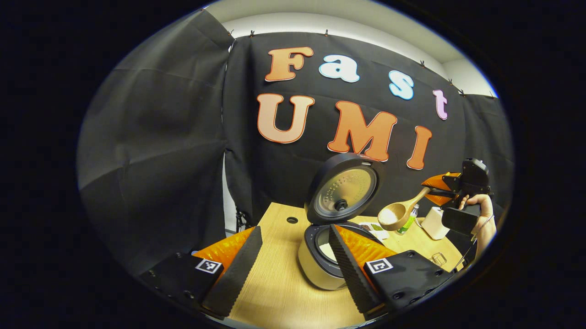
From where this photo was taken, how far away is the spot at (252, 86)?
A) 75 cm
B) 158 cm
C) 330 cm
Answer: A
Find the depth of the spot at (364, 184).
A) 40 cm
B) 21 cm
Answer: A
Out of the spot at (191, 85) and the spot at (311, 72), which is closer in?
A) the spot at (191, 85)
B) the spot at (311, 72)
Answer: A
